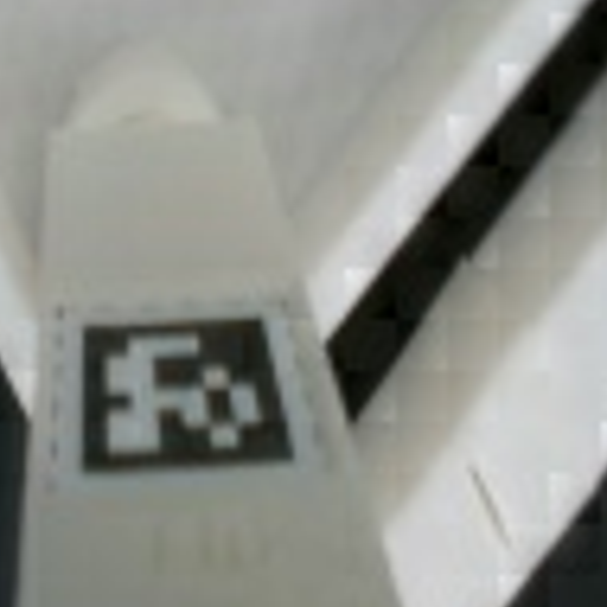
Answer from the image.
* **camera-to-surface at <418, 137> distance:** 18 centimetres.
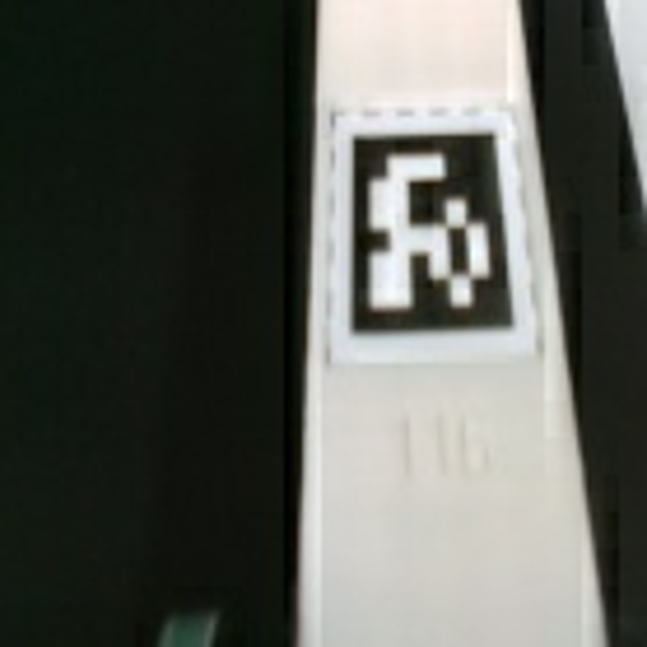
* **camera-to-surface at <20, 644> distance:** 12 centimetres.
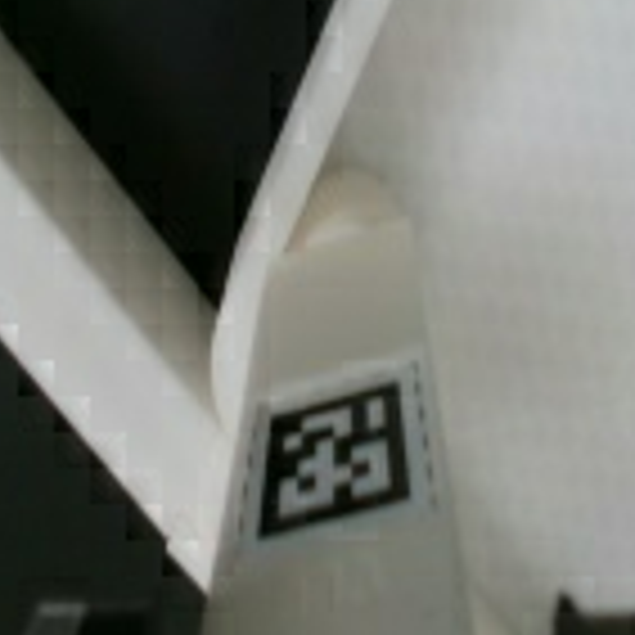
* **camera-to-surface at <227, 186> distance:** 18 centimetres.
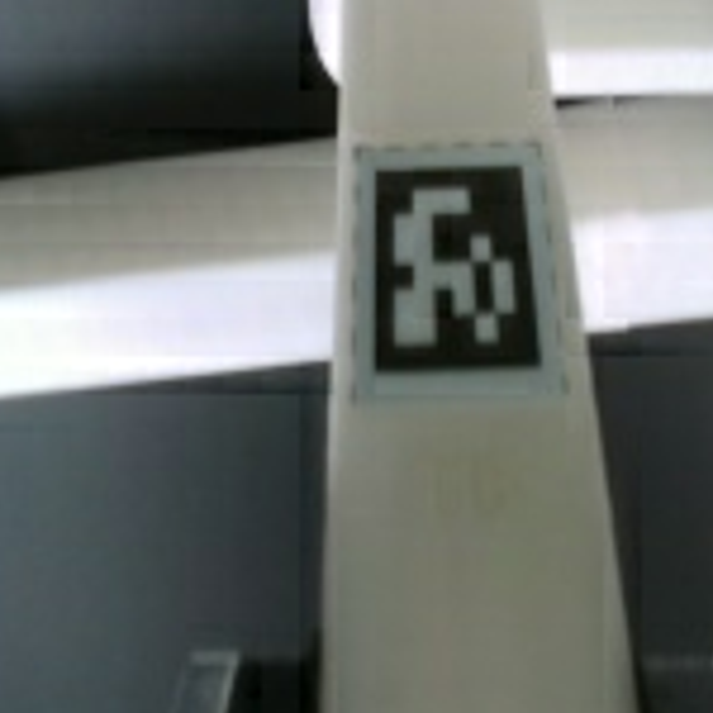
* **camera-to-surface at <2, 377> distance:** 22 centimetres.
